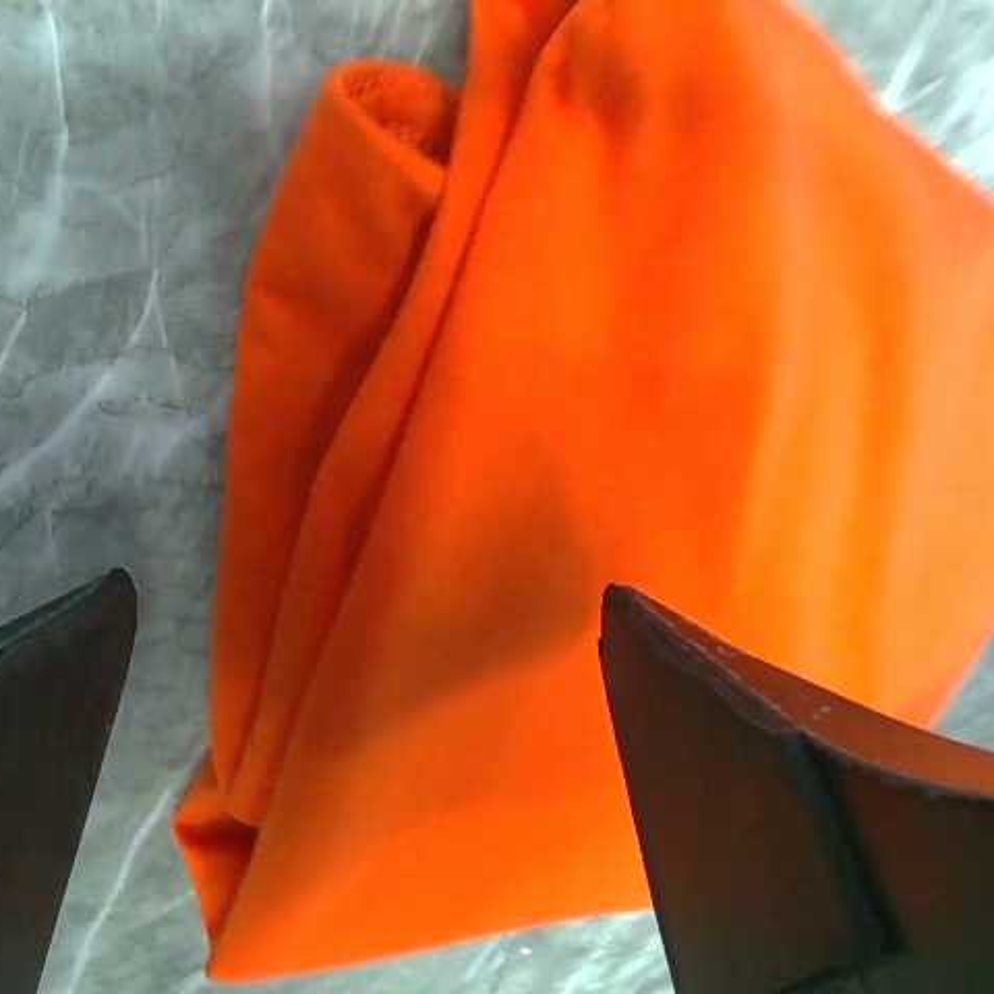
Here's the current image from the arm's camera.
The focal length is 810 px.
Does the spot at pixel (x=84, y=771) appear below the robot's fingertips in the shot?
Yes.
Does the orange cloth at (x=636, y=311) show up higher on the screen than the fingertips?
Yes.
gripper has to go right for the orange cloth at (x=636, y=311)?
Yes
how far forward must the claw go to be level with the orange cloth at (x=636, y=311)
The orange cloth at (x=636, y=311) is 1.6 inches ahead.
